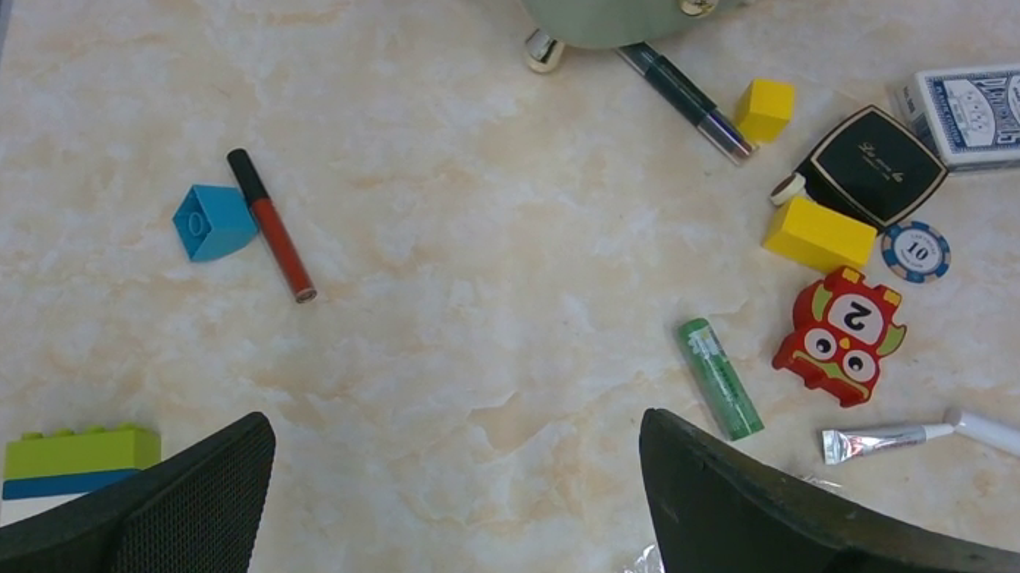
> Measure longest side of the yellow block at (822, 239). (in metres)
0.055 metres
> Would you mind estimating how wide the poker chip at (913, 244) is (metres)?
0.041 metres
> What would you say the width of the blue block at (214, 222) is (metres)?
0.042 metres
